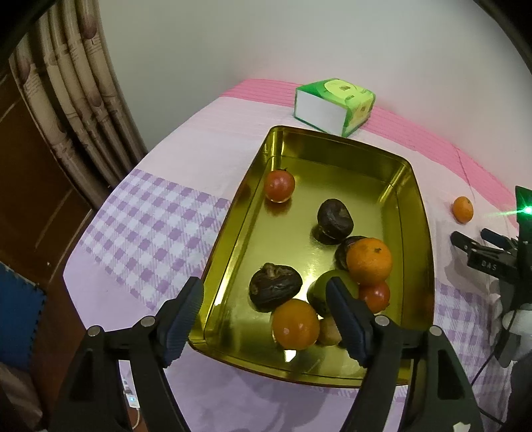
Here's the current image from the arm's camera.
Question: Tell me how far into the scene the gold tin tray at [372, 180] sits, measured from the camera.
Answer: 9.3 in

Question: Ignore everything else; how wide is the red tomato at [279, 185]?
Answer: 1.2 in

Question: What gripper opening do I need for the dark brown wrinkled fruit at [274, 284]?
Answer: 1.5 in

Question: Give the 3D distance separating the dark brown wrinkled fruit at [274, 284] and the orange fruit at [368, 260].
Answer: 2.7 in

